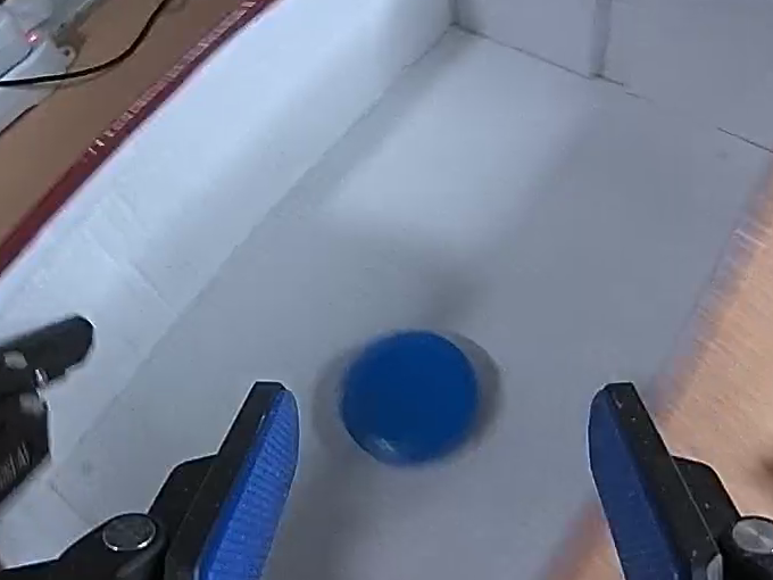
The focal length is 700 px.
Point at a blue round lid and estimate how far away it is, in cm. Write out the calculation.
Location: (409, 384)
Edges: (341, 396), (479, 396)
Apparent span = 479 - 341 = 138 px
Real span ~ 4.9 cm
Depth = focal length * real span / apparent span = 700 * 4.9 / 138 = 24.9 cm
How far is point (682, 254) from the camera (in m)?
0.274
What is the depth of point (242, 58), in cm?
24.7
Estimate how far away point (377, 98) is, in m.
0.339
